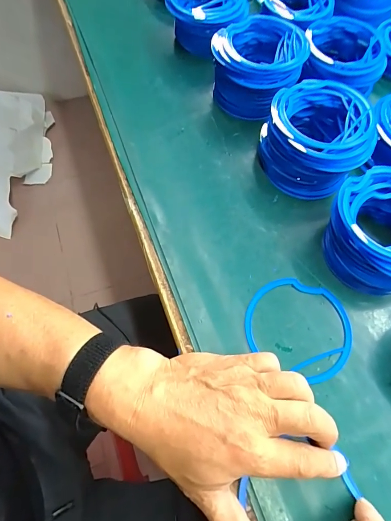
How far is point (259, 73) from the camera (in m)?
0.38
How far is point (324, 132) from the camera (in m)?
0.33
